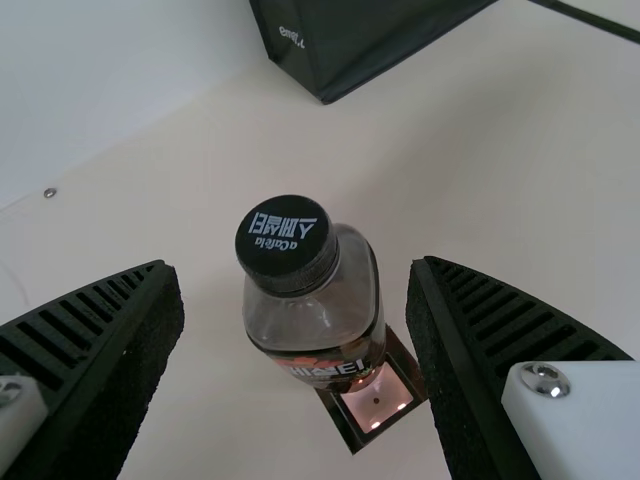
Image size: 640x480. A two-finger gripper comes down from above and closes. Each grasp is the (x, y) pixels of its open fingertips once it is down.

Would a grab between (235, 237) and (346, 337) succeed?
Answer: Yes

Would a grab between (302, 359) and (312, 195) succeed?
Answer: Yes

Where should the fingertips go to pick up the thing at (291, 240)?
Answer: [[214, 278], [390, 286]]

